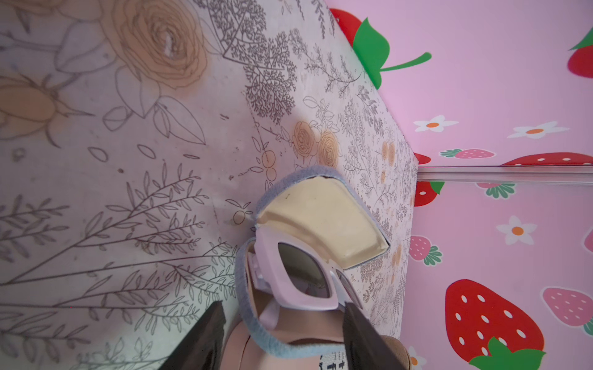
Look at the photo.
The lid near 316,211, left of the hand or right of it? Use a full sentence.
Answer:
The side of the gripper that the lid near 316,211 is on is the right.
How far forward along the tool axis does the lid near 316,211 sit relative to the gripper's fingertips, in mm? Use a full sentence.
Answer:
Ignoring sideways offset, the lid near 316,211 is ahead of the fingertips along the gripper's pointing direction by 53 mm.
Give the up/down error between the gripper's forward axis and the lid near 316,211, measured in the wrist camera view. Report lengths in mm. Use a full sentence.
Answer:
Relative to where the jaws point in the wrist view, the lid near 316,211 is 15 mm up.
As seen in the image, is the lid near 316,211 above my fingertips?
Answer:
Yes.
